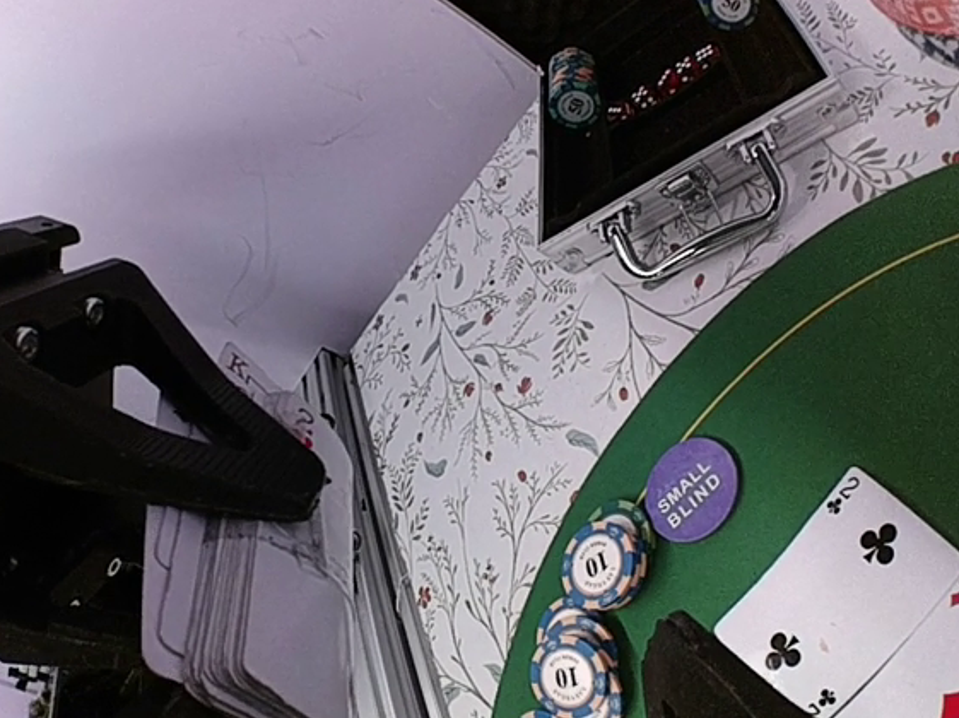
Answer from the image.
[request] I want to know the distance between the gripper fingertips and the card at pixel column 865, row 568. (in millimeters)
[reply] 161 mm
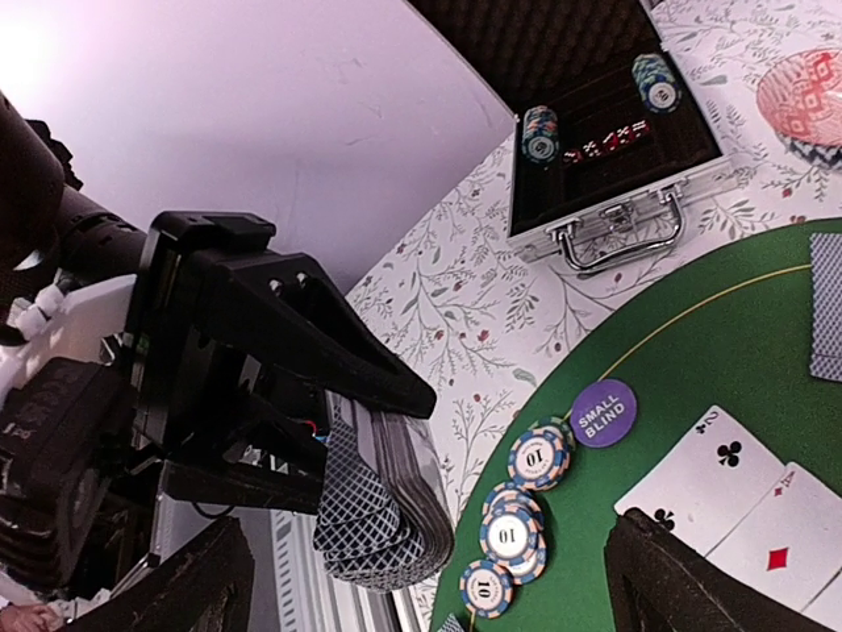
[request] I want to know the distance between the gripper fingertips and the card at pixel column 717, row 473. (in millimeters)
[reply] 190 mm
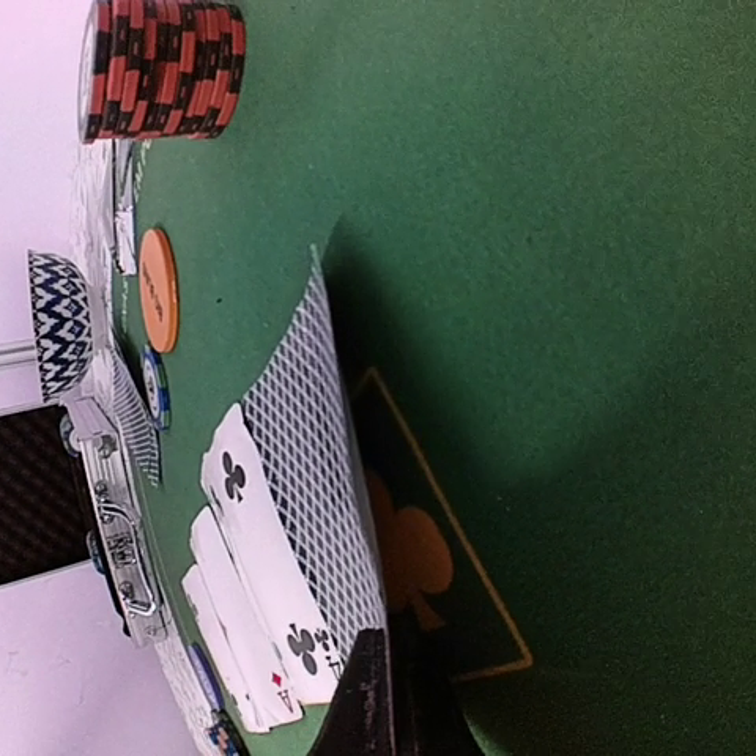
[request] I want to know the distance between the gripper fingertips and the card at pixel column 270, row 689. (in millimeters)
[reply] 106 mm
